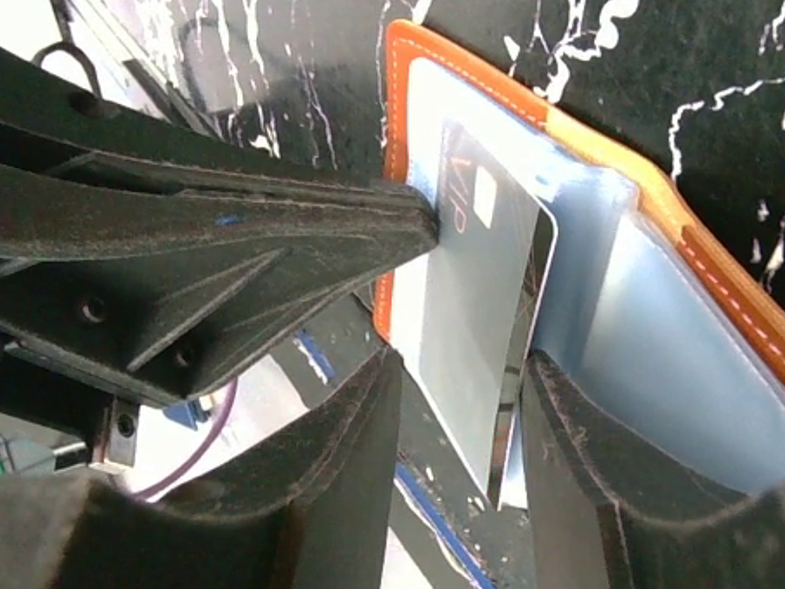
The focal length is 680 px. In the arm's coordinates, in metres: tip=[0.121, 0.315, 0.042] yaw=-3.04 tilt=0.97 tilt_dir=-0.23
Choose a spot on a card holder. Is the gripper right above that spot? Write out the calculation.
Card holder: pixel (666, 333)
Spot straight below the gripper: (490, 350)
Offset right in the image ≈ 0.041 m
Offset up in the image ≈ 0.030 m
Image right, in the arm's axes = (cos(yaw), sin(yaw)) = (cos(-3.04), sin(-3.04)) = (-0.995, -0.101)
Image up, in the arm's axes = (-sin(yaw), cos(yaw)) = (0.101, -0.995)
Move = offset right * image right + offset up * image up = 0.041 * (-0.995, -0.101) + 0.030 * (0.101, -0.995) = (-0.038, -0.034) m
Goal = tip + move = (0.121, 0.315) + (-0.038, -0.034) = (0.083, 0.281) m
Distance to move = sqrt((-0.038)^2 + (-0.034)^2) = 0.051 m
Lined up (within 0.02 m)? 0.051 >= 0.02, so no
